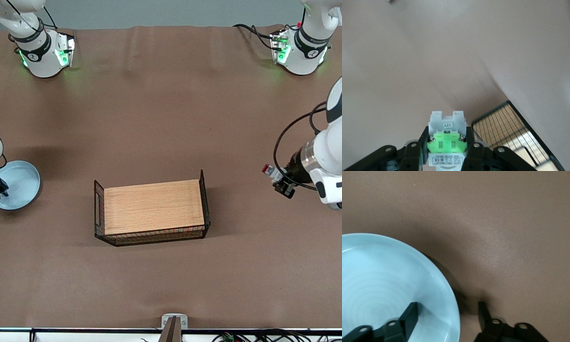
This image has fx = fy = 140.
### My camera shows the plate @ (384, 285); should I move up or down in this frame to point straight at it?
up

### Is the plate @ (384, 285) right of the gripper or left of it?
left

